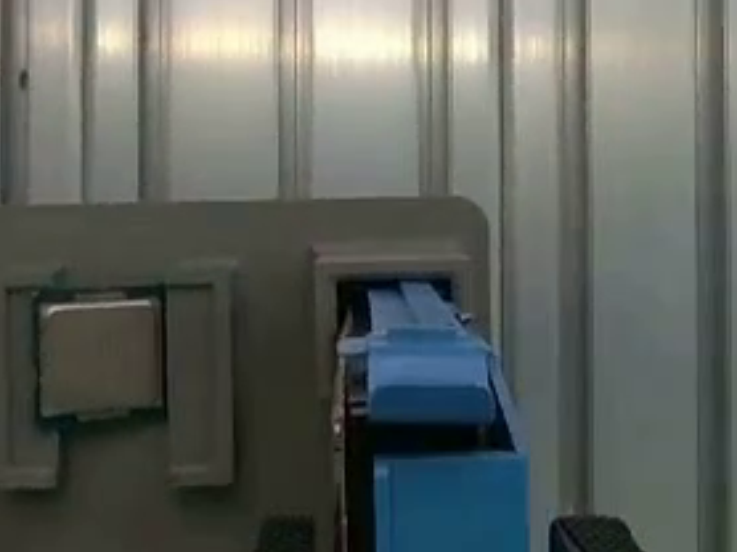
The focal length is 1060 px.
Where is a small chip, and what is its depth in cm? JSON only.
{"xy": [99, 356], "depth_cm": 28.1}
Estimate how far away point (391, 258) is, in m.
0.265
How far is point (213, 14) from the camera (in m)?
0.303
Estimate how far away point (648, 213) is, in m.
0.303
